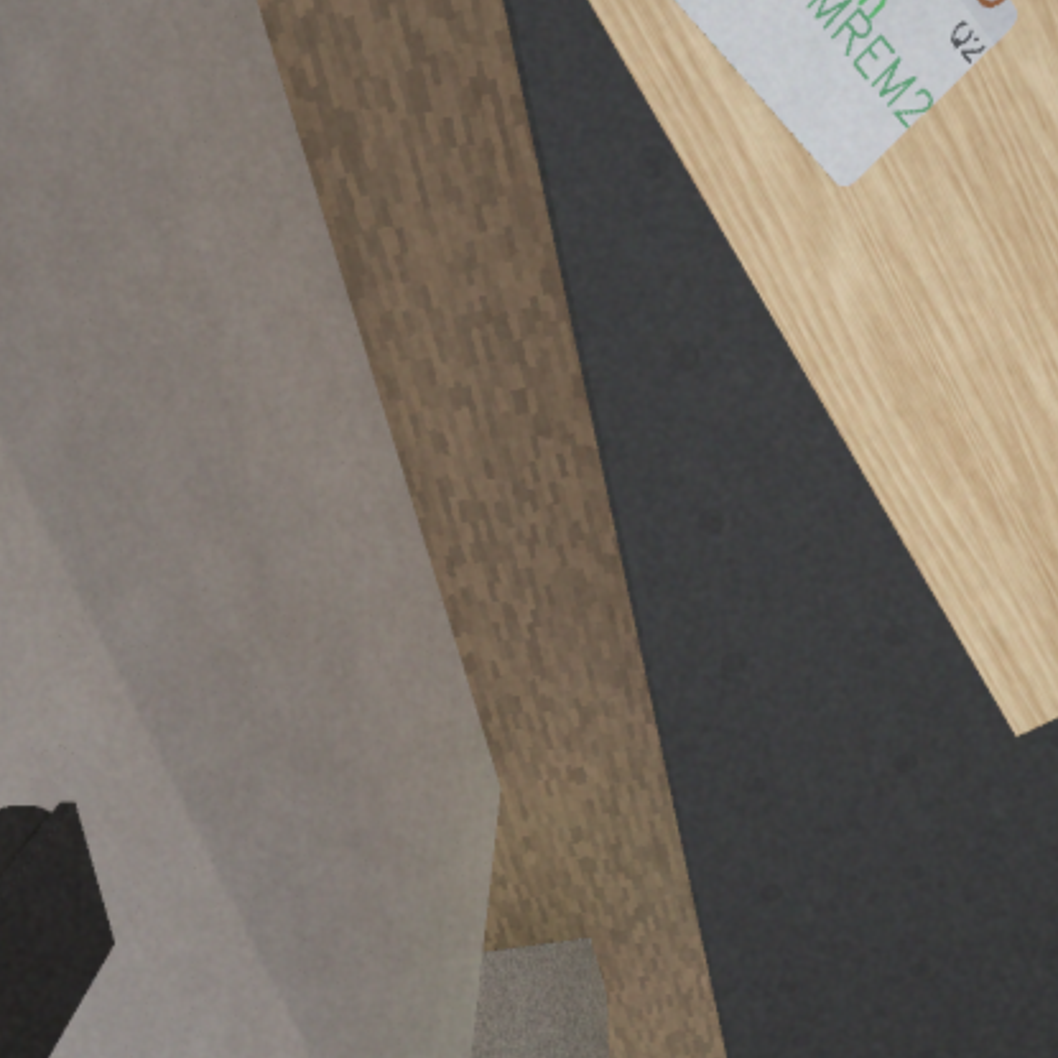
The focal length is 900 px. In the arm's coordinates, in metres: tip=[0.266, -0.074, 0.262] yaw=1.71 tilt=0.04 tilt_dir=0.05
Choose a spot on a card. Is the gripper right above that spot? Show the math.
Card: pixel (829, 11)
Going straight down, the gripper lands at: (614, 351)
Offset right in the picture ≈ 0.050 m
Offset up in the picture ≈ 0.082 m
Picture right, in the arm's axes = (cos(yaw), sin(yaw)) = (cos(1.71), sin(1.71)) = (-0.139, 0.990)
Picture up, in the arm's axes = (-sin(yaw), cos(yaw)) = (-0.990, -0.139)
Move = offset right × picture right + offset up × picture up = 0.050 × (-0.139, 0.990) + 0.082 × (-0.990, -0.139) = (-0.088, 0.038) m
New position = tip + move = (0.266, -0.074) + (-0.088, 0.038) = (0.178, -0.036) m
Distance to move = √((-0.088)² + 0.038²) = 0.096 m
Lined up (within 0.02 m)? 0.096 ≥ 0.02, so no
